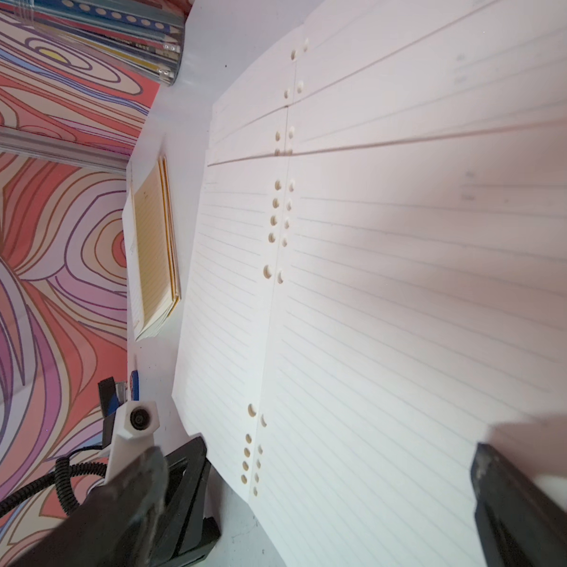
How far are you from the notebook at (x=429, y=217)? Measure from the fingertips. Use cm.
8.2 cm
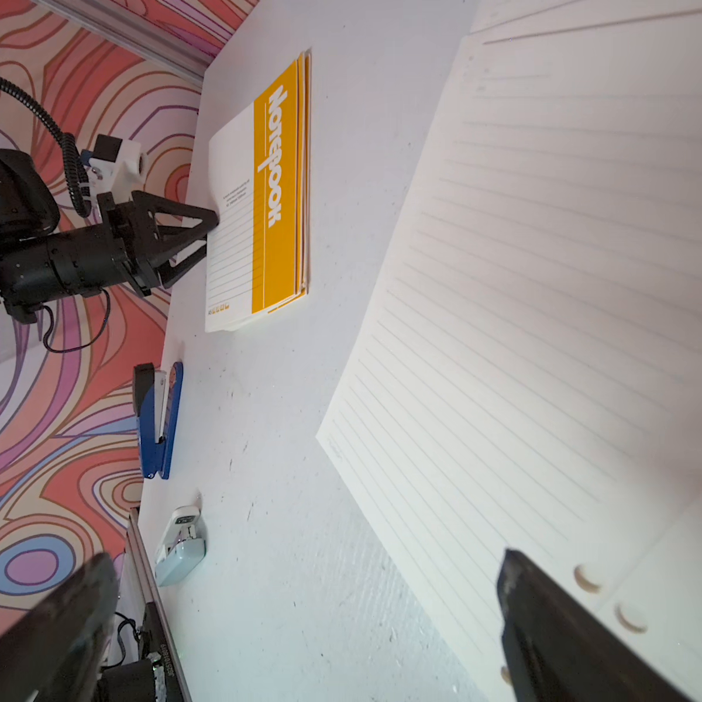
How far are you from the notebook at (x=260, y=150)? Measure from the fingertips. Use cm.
38.9 cm
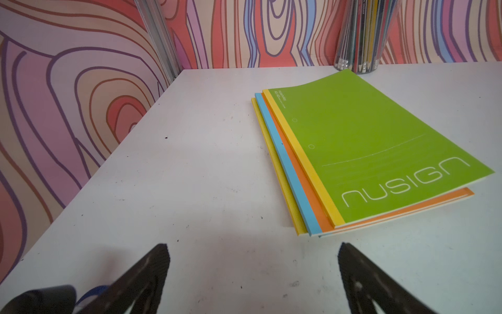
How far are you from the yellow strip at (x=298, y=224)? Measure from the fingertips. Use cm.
7.1 cm
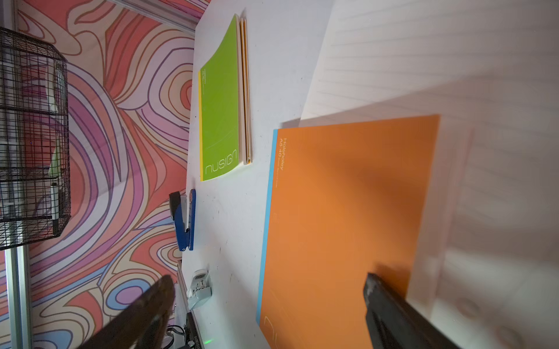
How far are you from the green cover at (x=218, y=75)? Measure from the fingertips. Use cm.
33.1 cm
